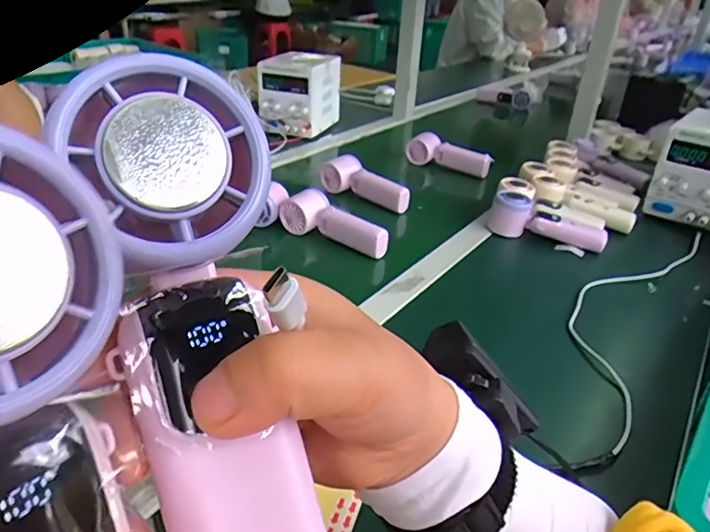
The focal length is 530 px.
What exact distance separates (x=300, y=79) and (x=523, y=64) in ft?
5.727

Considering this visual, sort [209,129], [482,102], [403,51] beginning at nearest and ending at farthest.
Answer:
[209,129] < [403,51] < [482,102]

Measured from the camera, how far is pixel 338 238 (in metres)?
0.752

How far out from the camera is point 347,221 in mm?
736

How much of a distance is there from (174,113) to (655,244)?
0.874 metres

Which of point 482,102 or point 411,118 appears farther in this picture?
point 482,102

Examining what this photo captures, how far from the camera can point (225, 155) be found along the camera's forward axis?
0.460ft

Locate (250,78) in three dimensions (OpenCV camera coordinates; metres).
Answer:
(-0.253, -0.452, 1.280)

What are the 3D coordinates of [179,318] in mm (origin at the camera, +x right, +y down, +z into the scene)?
(-48, 14, 144)

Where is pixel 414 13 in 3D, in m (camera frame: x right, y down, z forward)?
(0.150, -0.637, 1.336)

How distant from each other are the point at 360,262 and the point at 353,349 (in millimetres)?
603

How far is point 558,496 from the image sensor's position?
25.9 centimetres

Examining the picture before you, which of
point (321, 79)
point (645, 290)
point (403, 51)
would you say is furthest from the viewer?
point (403, 51)

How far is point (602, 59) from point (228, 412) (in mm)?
1394

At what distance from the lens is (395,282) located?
0.657 meters

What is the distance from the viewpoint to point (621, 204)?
2.818 feet

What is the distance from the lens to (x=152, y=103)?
133 mm

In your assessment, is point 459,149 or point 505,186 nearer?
point 505,186

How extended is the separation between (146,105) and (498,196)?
736mm

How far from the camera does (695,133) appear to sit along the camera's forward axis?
78.1cm

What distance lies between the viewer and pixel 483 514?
219mm

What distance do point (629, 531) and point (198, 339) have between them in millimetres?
242

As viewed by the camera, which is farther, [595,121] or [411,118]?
[411,118]
